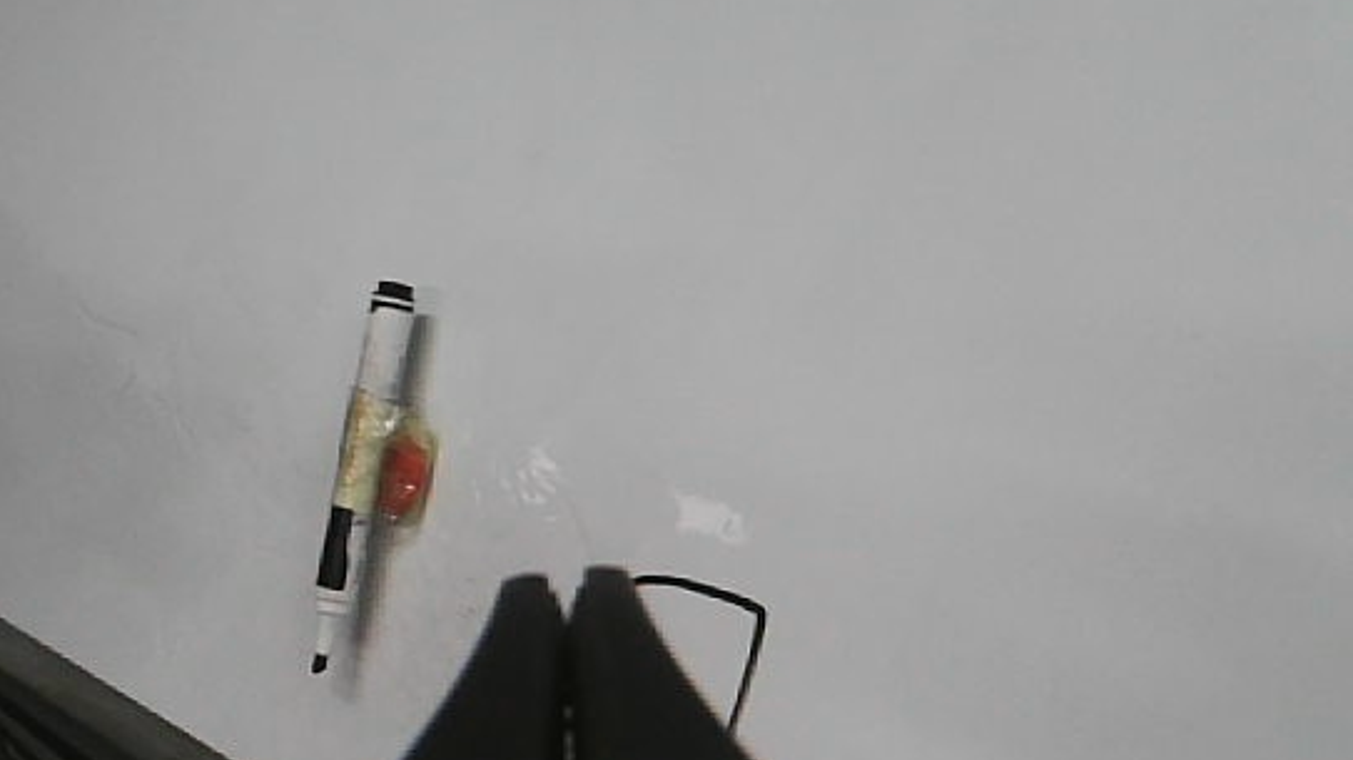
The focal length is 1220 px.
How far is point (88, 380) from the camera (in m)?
0.563
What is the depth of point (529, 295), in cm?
41.6
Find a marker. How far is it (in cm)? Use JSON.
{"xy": [375, 397], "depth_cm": 42.2}
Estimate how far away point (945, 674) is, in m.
0.308
